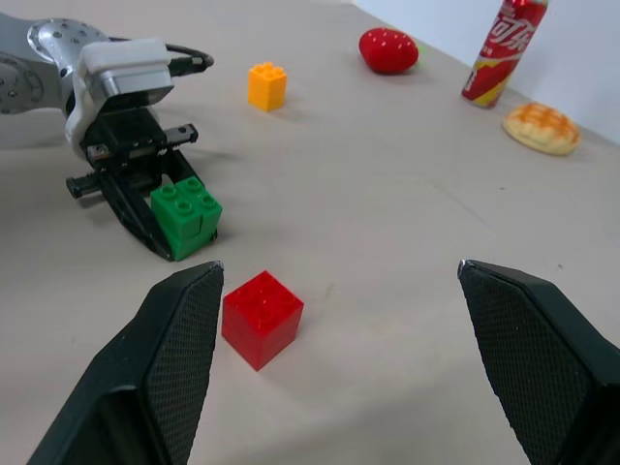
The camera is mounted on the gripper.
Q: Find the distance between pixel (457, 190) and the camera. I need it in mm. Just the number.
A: 379
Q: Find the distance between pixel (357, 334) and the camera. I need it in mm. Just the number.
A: 232
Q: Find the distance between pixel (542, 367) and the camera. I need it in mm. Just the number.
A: 68
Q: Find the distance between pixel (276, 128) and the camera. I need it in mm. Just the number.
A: 399
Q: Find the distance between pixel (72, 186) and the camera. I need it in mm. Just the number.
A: 256
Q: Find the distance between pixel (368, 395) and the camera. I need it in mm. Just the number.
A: 204
